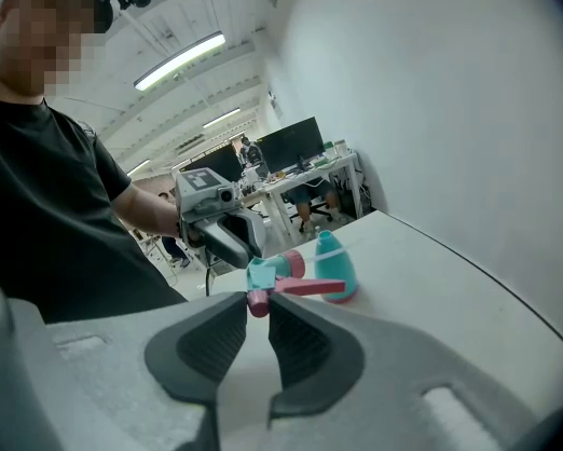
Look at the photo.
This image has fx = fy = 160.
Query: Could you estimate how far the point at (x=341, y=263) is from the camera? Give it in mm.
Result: 290
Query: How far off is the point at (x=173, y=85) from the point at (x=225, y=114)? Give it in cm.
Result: 206.7
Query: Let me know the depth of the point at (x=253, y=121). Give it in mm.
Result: 4161
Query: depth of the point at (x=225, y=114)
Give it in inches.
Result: 145.6
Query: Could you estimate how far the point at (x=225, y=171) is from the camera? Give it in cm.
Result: 152.8
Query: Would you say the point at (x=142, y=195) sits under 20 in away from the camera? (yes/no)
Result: yes
